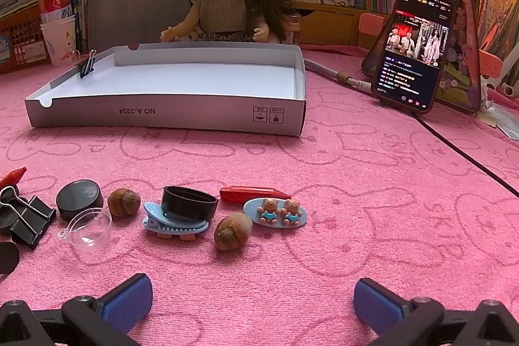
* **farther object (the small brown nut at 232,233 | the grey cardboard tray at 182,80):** The grey cardboard tray
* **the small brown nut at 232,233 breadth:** 1.8 cm
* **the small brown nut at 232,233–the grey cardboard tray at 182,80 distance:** 29.3 cm
